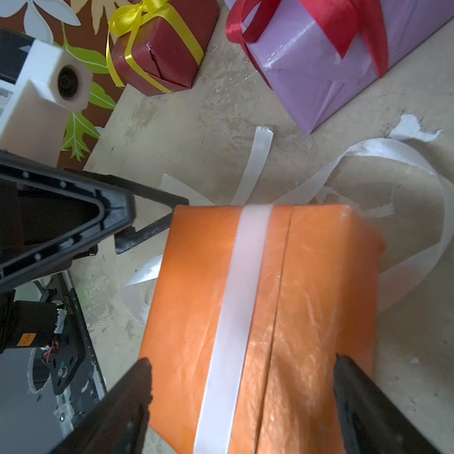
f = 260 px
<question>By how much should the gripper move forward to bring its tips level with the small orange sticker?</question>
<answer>196 millimetres</answer>
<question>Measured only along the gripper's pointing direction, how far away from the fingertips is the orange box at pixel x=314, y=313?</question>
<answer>23 millimetres</answer>
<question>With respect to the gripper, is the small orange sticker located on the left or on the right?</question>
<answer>left</answer>
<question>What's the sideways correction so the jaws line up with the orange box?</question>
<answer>right by 32 millimetres</answer>
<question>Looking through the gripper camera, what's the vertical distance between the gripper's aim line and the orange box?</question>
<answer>up by 5 millimetres</answer>
